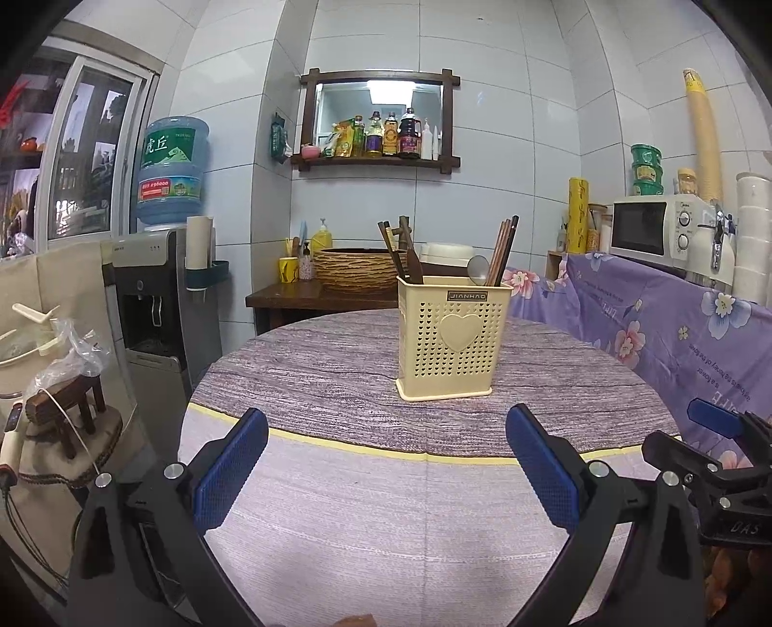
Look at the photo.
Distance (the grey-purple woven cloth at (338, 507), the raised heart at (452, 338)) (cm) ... 23
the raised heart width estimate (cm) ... 5
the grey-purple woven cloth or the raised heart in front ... grey-purple woven cloth
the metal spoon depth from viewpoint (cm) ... 40
